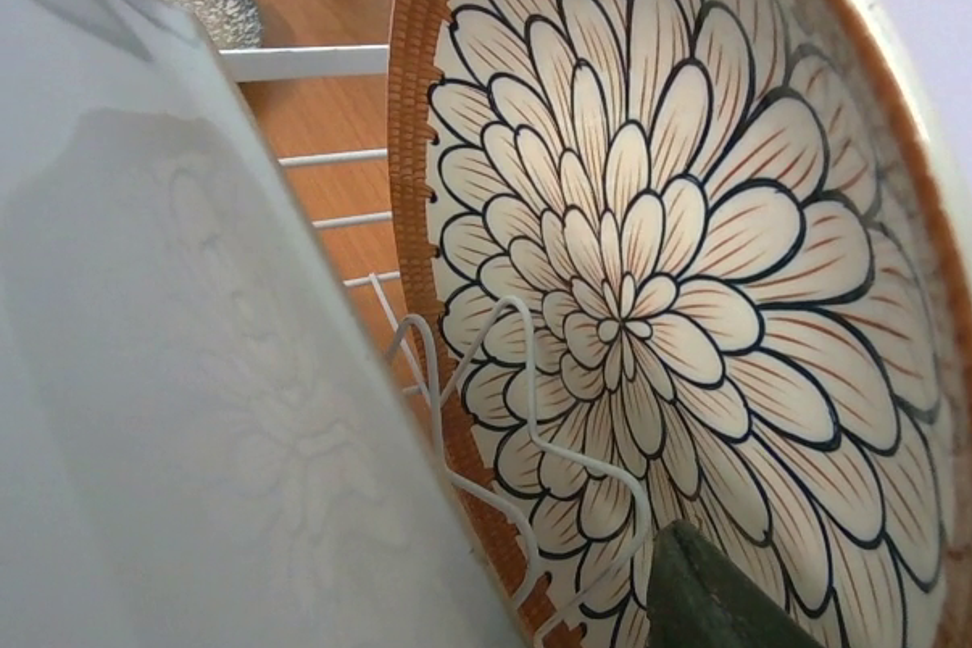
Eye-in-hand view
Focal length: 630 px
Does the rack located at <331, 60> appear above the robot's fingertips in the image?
yes

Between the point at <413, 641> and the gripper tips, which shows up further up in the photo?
the gripper tips

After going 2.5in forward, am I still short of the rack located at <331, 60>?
yes

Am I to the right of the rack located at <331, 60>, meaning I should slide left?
yes

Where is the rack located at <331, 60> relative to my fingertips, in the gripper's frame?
left: 2.5in, up: 2.2in and forward: 6.1in

